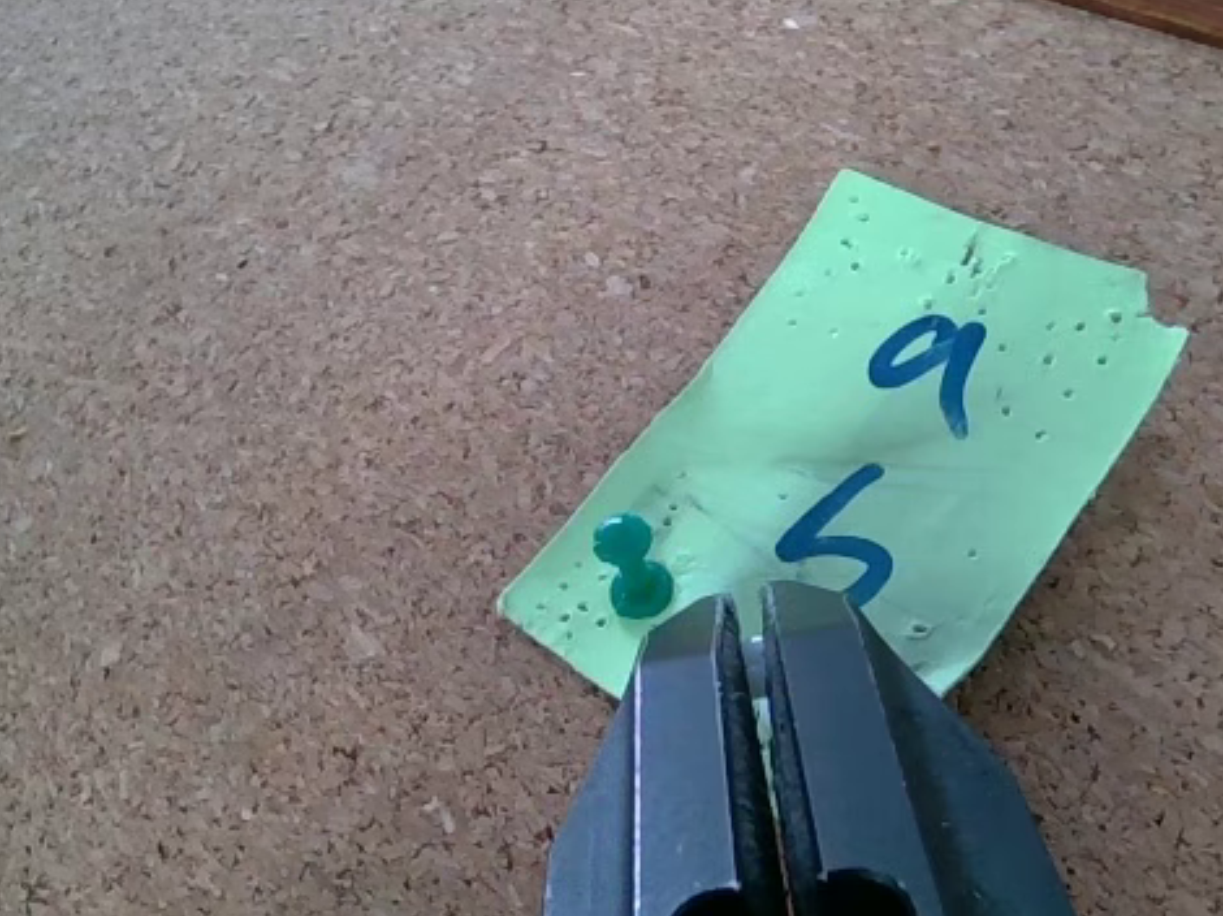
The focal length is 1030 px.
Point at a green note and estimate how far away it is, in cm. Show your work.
Location: (909, 420)
Opposite edges: (710, 354), (1018, 602)
Span in the image = sqrt((1018 - 710)^2 + (602 - 354)^2) = 395 px
Real span ≈ 5.4 cm
Distance from the camera = focal length * real span / span in the image = 1030 * 5.4 / 395 = 14.1 cm
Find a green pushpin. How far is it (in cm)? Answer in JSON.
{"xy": [631, 568], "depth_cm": 12.5}
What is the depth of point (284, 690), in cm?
13.1
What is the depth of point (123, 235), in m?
0.170
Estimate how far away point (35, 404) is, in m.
0.157
